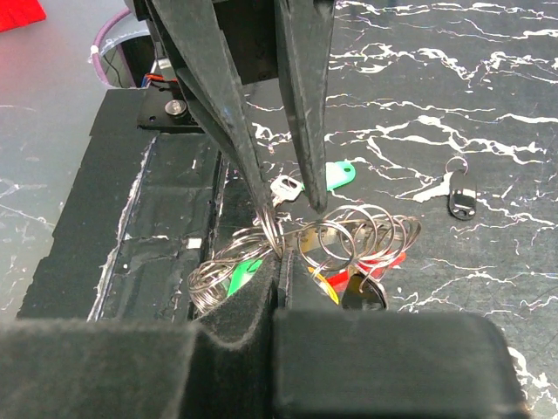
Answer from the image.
depth at the small silver key near (438,191) ... 31.5 centimetres
lateral move to align with the small silver key near (438,191) ... 12.3 centimetres to the right
